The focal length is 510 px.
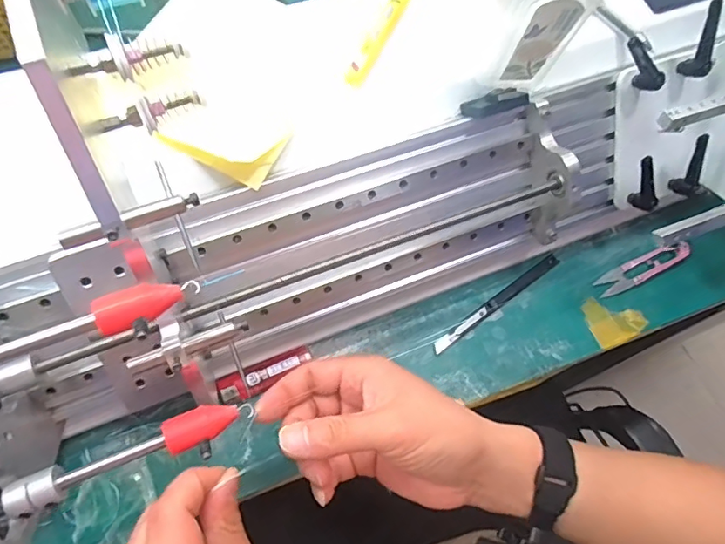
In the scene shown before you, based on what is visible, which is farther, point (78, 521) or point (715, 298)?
point (715, 298)

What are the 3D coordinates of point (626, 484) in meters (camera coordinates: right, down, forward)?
(0.169, 0.136, 0.327)

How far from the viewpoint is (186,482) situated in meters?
0.265

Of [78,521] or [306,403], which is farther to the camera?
[78,521]

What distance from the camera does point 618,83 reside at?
401 millimetres

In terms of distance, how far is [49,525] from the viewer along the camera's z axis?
36.8 centimetres

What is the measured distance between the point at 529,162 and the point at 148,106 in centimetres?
27.8

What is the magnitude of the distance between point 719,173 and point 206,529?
484 millimetres

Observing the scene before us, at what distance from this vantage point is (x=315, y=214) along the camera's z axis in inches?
14.09

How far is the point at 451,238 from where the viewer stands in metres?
0.398

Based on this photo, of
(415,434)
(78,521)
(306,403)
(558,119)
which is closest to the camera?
(415,434)

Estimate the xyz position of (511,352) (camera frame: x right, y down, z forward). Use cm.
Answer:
(12.8, 6.9, 43.9)

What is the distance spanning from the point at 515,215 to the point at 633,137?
0.125m

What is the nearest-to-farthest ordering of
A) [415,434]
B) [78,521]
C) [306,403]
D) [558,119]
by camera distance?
[415,434] → [306,403] → [78,521] → [558,119]

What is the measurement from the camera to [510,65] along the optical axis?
35.4 centimetres

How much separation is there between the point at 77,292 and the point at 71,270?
0.014 m

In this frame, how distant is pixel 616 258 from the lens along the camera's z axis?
47.6 cm

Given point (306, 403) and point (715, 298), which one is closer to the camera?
point (306, 403)

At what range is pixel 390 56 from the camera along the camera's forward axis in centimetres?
37.9

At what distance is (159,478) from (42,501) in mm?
128

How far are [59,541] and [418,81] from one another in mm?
425

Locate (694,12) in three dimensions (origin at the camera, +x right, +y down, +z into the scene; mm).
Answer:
(245, -191, 377)

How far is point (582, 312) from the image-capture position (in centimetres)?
45.7
